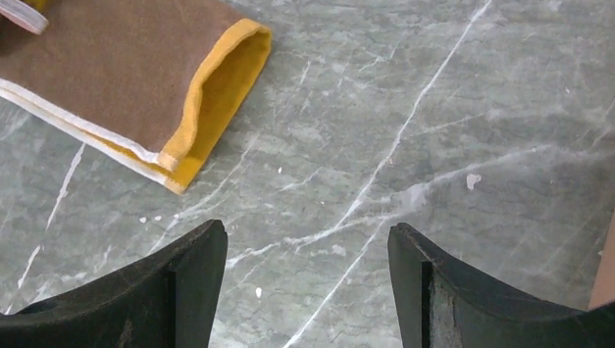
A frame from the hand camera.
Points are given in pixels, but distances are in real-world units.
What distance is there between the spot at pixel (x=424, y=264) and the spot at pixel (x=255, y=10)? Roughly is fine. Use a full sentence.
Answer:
The straight-line distance between the spot at pixel (x=424, y=264) and the spot at pixel (x=255, y=10) is 254 millimetres.
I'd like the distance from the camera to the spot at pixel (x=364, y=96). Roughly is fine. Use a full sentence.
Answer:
Relative to the camera, the spot at pixel (x=364, y=96) sits at a depth of 268 millimetres.
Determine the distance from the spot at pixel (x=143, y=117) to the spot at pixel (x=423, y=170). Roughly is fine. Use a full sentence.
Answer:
The distance from the spot at pixel (x=143, y=117) to the spot at pixel (x=423, y=170) is 182 millimetres.
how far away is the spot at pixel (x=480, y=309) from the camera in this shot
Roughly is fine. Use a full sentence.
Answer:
Seen from the camera, the spot at pixel (x=480, y=309) lies at a depth of 68 millimetres.
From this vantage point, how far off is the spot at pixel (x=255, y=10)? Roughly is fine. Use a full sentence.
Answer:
Measured from the camera, the spot at pixel (x=255, y=10) is 302 millimetres away.
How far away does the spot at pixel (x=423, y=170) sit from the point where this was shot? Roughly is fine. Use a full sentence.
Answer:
The distance between the lens and the spot at pixel (x=423, y=170) is 249 millimetres.
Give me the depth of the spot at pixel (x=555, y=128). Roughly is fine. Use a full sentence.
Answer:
The distance from the camera to the spot at pixel (x=555, y=128) is 236 millimetres.
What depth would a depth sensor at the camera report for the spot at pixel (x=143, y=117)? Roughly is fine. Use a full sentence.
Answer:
Measured from the camera, the spot at pixel (x=143, y=117) is 282 millimetres away.
